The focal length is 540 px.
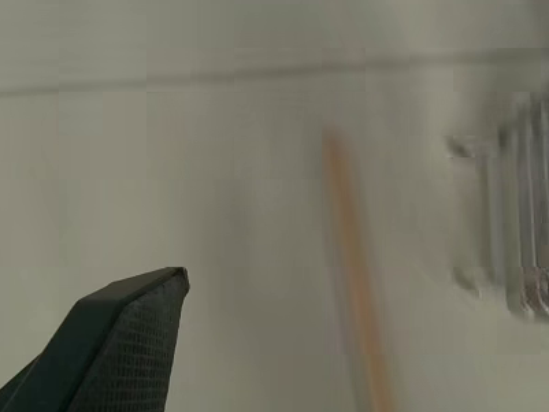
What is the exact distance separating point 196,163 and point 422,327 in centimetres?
10.5

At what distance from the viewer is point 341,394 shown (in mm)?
188

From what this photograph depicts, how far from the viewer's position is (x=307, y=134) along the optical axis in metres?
0.216

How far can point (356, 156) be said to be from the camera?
21.5 centimetres

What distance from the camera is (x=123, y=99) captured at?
8.49 inches

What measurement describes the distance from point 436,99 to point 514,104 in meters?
0.033

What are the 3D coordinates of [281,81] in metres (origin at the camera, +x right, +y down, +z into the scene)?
(0.003, -0.050, 0.223)

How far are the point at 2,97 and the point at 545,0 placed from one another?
226 millimetres

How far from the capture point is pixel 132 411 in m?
0.075

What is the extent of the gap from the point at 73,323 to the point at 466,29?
0.214m

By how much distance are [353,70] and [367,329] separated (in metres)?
0.106

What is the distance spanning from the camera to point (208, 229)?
0.203 metres

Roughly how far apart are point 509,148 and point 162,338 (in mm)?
175

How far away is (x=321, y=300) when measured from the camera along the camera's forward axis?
7.79 inches

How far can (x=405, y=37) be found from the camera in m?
0.232

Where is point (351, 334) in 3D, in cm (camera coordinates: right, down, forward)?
(2.8, 4.8, 19.5)

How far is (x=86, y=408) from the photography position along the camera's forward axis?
6.3 cm

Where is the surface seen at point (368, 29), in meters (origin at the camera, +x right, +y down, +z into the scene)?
(0.040, -0.075, 0.232)
